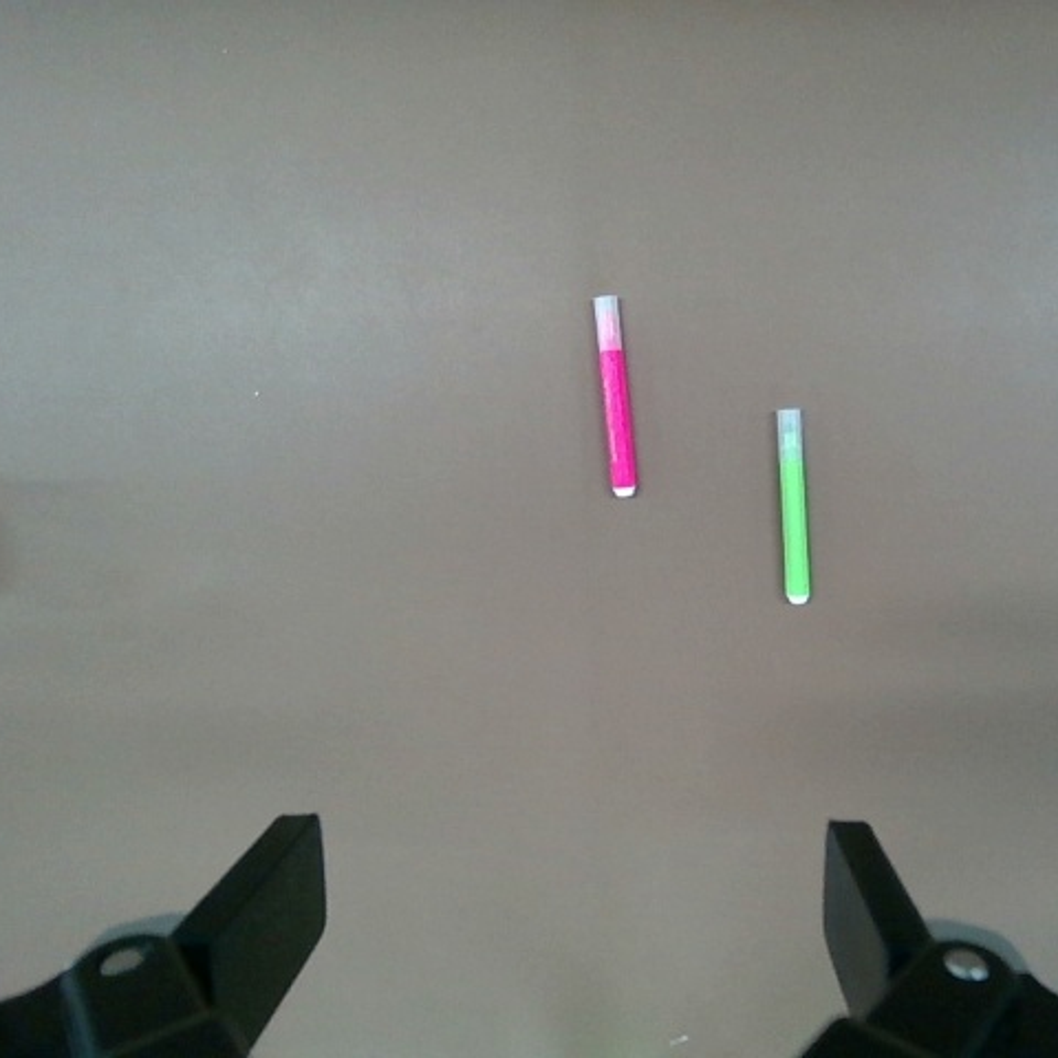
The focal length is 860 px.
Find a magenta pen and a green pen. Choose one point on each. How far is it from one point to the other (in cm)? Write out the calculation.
Magenta pen: at (607, 307), depth ≈ 56.7 cm
Green pen: at (790, 417), depth ≈ 57.2 cm
Difference in the image plane ≈ 14.2 cm
Depth difference = 57.2 - 56.7 = 0.5 cm
Distance = √(difference in the image plane² + depth difference²) = √(14.2² + 0.5²) = 14.2 cm
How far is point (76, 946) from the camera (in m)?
0.65
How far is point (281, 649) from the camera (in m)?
0.61
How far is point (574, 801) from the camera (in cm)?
62.1
